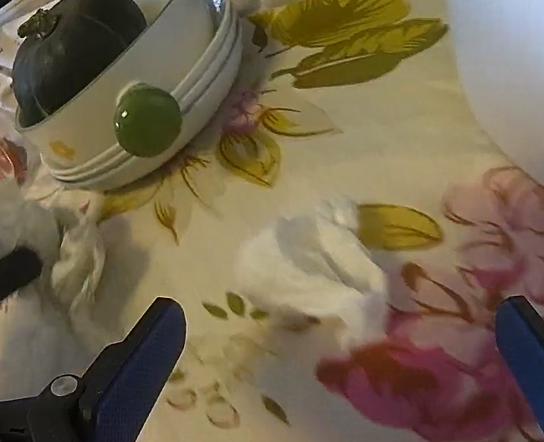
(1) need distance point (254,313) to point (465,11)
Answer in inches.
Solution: 5.8 inches.
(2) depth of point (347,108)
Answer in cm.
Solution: 20.7 centimetres.
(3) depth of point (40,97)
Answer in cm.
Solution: 20.3 centimetres.
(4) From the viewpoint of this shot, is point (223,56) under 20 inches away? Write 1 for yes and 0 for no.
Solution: 1
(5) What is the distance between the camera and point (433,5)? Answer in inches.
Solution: 9.0 inches.
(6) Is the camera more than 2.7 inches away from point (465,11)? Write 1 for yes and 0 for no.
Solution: 1
